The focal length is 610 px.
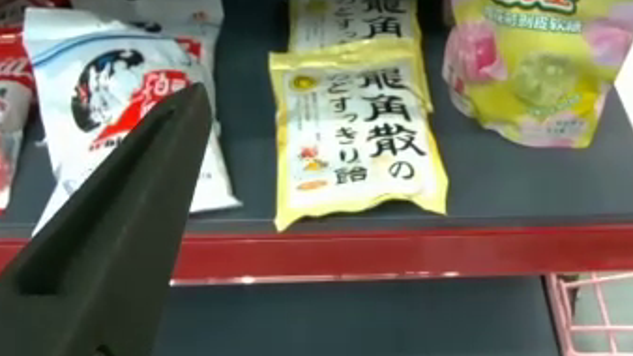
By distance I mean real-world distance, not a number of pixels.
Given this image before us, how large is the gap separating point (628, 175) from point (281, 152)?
0.28 meters

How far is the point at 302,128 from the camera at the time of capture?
490mm

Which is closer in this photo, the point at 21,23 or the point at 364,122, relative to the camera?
the point at 364,122

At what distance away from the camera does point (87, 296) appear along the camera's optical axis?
8.4 centimetres

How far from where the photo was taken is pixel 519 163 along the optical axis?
1.575 ft

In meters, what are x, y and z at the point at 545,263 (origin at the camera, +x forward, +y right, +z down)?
(0.459, 0.176, 0.066)

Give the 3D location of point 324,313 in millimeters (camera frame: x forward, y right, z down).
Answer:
(821, 14, 176)

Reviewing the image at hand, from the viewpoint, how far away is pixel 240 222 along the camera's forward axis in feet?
1.50

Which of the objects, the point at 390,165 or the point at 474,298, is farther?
the point at 474,298

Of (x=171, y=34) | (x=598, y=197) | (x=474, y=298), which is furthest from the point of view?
(x=474, y=298)

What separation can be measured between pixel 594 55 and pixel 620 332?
521 mm

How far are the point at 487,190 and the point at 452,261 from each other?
6.1cm

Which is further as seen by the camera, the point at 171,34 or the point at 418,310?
the point at 418,310

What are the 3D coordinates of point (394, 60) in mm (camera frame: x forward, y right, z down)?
(542, 70, -104)

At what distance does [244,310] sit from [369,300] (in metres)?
0.16

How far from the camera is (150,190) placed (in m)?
0.10

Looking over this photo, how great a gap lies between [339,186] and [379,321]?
1.330 feet

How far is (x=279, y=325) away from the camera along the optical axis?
81.8 cm

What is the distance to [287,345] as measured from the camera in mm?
803

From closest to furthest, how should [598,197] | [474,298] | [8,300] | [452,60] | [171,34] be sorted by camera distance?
[8,300]
[598,197]
[452,60]
[171,34]
[474,298]

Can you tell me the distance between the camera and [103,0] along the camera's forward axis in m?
0.60

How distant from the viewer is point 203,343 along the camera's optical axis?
2.680ft

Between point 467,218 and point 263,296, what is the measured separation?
44.7cm
